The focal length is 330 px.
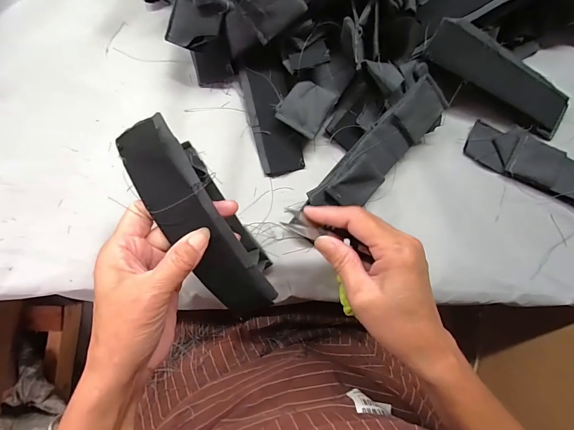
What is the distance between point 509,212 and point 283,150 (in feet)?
0.853

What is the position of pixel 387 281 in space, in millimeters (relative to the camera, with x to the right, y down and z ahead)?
(69, 46, 223)

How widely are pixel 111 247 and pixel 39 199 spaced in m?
0.166

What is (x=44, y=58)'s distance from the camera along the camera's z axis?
1.099 feet

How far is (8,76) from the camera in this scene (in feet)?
1.079

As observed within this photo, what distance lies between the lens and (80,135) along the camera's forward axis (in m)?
0.330

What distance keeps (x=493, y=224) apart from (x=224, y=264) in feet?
0.981

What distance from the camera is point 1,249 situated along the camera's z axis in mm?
309

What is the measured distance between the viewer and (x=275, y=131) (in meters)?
0.341

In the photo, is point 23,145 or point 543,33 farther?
point 543,33

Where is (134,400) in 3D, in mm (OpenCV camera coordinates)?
(-109, 132, 232)

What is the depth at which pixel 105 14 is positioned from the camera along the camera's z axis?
1.136 ft

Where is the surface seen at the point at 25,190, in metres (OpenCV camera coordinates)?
(-0.259, -0.024, 0.322)

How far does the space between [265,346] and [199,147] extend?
0.760ft

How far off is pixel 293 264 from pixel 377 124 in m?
0.164

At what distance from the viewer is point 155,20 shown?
351mm

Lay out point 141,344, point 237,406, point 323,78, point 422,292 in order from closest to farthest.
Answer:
point 141,344 → point 422,292 → point 237,406 → point 323,78

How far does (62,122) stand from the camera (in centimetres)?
33.0

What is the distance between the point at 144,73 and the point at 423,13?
0.295m

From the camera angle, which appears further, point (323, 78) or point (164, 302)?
point (323, 78)

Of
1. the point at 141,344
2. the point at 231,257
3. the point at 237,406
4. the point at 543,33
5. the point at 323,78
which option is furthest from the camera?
the point at 543,33

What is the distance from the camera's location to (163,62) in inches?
13.64

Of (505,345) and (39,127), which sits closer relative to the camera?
(39,127)
